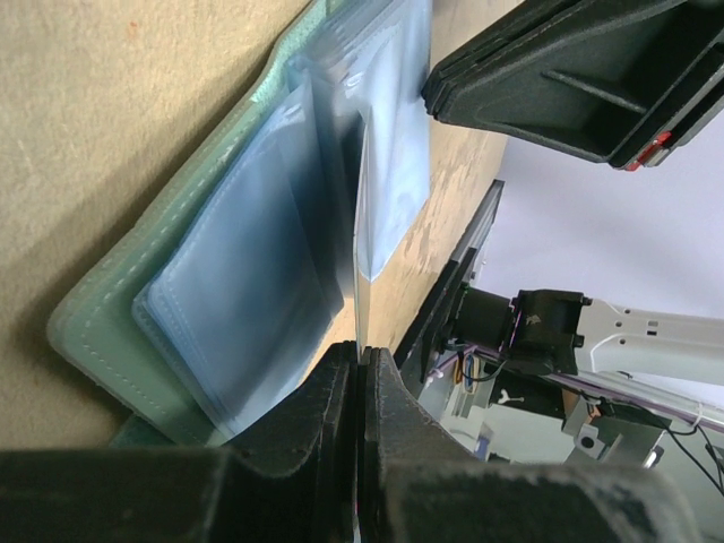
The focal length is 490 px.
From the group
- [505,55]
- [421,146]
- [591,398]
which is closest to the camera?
[505,55]

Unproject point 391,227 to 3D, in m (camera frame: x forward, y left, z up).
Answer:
(0.187, -0.012, 0.017)

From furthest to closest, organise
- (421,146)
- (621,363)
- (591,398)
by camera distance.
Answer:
(591,398) > (621,363) > (421,146)

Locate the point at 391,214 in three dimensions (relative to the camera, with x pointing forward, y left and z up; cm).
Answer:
(18.4, -1.1, 2.1)

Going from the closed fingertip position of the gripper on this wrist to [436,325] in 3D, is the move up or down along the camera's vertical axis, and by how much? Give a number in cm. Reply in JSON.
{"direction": "down", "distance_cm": 2.8}

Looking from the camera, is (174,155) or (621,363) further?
(621,363)

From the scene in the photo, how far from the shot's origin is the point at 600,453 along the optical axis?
93.5 cm

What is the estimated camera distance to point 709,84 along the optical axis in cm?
16.3

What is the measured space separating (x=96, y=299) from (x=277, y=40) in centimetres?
7.2

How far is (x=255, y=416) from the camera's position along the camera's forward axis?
136 millimetres

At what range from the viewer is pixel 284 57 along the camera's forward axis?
0.114 m

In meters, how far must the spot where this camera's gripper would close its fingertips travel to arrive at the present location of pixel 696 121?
0.153

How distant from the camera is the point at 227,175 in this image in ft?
0.308

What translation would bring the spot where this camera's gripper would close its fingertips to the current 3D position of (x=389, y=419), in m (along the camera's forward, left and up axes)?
(-0.062, -0.005, -0.001)

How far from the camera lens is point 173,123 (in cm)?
9.2

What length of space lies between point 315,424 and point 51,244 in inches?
1.99

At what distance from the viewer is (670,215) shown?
68.9cm

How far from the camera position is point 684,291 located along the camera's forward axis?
0.729 m

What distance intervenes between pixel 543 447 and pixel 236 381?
3.330 meters

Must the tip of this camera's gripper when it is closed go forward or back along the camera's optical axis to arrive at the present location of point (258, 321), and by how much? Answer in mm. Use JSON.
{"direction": "back", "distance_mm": 26}

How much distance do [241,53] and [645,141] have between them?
0.152 metres

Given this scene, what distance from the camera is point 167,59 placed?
87 mm

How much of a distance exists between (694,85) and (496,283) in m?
0.711

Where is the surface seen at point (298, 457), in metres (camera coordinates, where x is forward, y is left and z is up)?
(0.068, 0.009, -0.026)

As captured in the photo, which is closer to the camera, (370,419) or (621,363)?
(370,419)

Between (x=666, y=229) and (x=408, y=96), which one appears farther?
(x=666, y=229)

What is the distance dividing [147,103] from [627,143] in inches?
6.78
